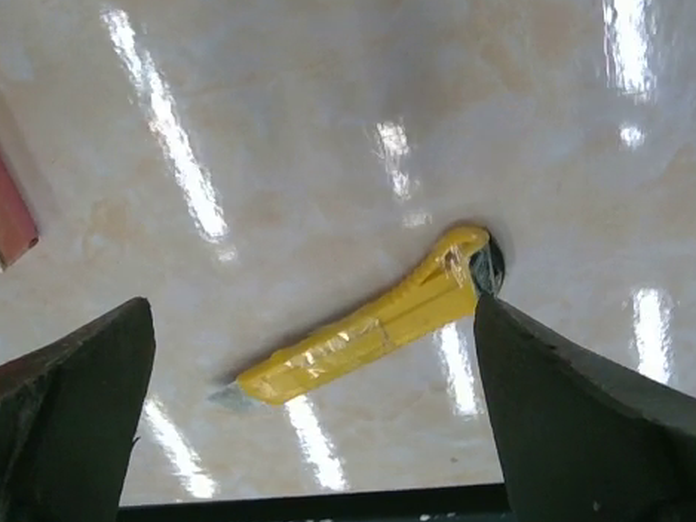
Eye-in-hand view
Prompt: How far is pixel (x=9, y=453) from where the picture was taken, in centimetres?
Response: 8.1 centimetres

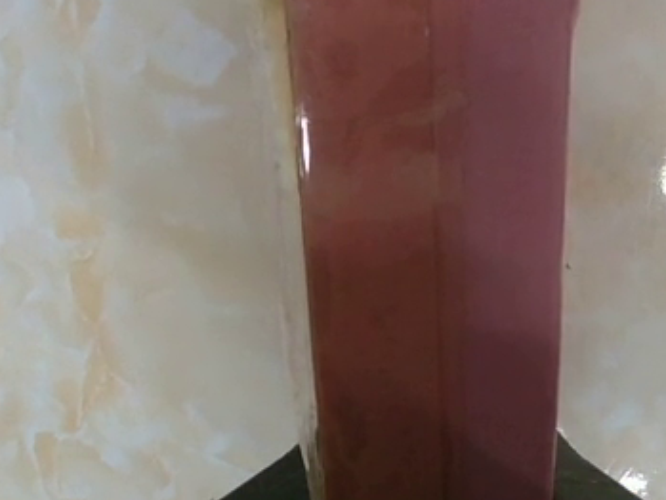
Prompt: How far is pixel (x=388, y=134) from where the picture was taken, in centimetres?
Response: 6.5 centimetres

